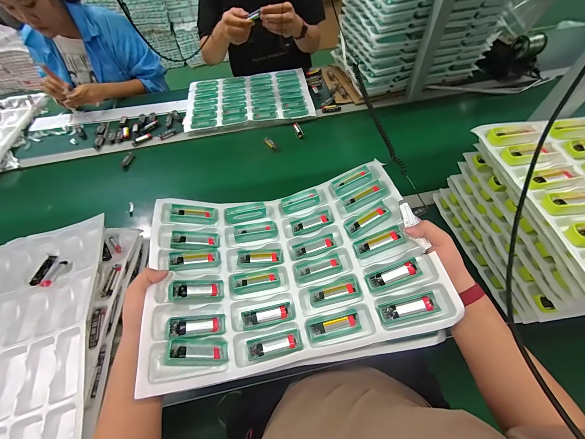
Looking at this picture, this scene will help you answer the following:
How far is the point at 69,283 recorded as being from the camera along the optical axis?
490 mm

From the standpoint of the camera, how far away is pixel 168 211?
18.47 inches

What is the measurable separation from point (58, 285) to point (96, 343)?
0.145 meters

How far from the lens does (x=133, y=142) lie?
0.866m

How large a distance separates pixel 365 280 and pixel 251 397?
15.98 inches

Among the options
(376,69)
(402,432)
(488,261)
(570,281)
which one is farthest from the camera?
(376,69)

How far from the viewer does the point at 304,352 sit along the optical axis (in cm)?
37.8

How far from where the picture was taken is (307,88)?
38.58 inches

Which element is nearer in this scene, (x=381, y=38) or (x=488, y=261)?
(x=488, y=261)

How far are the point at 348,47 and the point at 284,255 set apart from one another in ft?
3.034

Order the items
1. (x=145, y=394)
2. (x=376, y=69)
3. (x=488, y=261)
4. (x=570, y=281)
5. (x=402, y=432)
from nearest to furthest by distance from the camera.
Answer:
(x=402, y=432) < (x=145, y=394) < (x=570, y=281) < (x=488, y=261) < (x=376, y=69)

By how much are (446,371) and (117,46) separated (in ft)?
5.002

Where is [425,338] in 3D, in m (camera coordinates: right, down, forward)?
(0.211, 0.188, 0.396)

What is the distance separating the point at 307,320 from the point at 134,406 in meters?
0.255

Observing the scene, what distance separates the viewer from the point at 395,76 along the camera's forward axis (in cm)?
89.6

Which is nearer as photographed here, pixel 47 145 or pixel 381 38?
pixel 381 38

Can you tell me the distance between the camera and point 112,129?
0.912m

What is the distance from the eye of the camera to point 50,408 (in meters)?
0.380

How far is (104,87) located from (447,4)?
1.204 metres

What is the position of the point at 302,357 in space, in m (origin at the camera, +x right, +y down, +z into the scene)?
(0.014, 0.209, 0.378)

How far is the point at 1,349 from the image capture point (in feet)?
1.406

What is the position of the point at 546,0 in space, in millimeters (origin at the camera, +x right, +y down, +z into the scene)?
(900, -775, 887)

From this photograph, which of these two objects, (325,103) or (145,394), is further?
(325,103)
